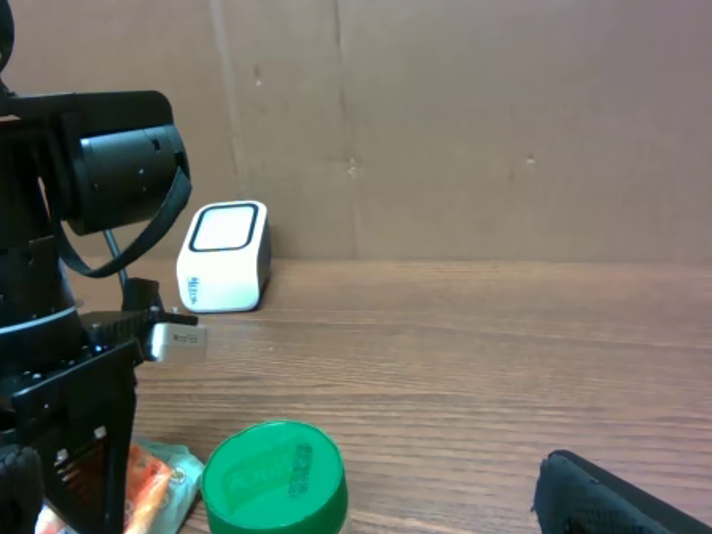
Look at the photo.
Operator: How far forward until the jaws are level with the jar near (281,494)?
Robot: About 0.093 m
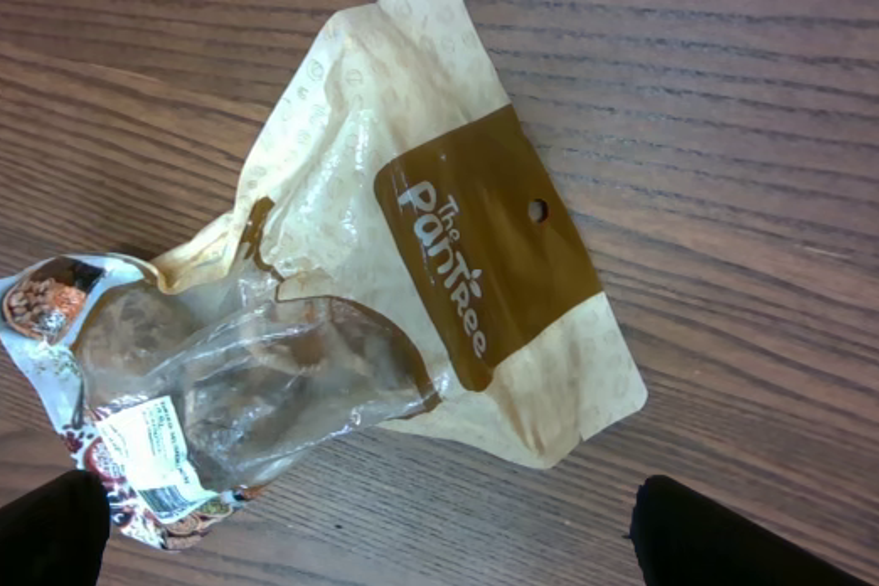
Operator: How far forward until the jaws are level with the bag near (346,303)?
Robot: About 0.082 m
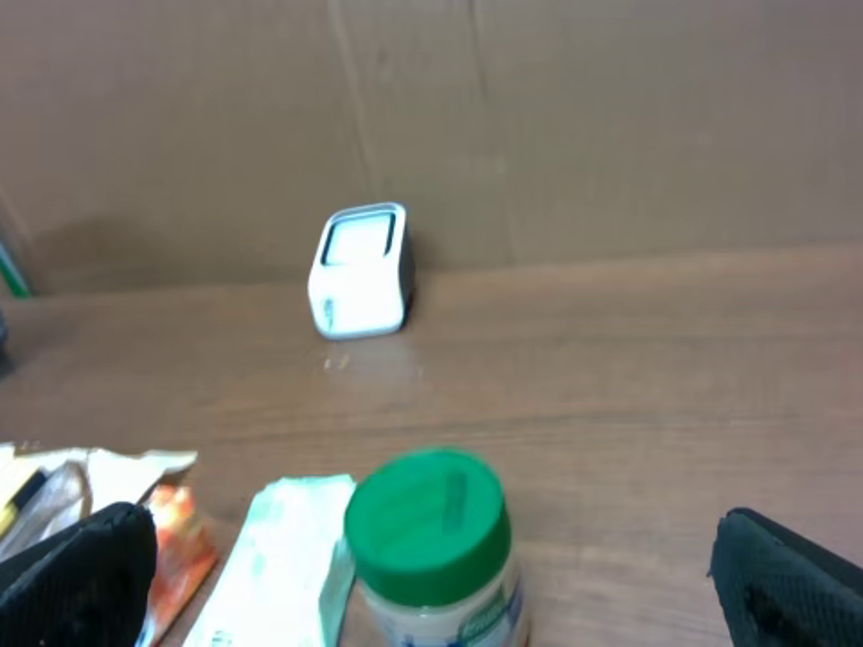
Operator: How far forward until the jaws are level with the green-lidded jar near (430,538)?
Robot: About 0.093 m
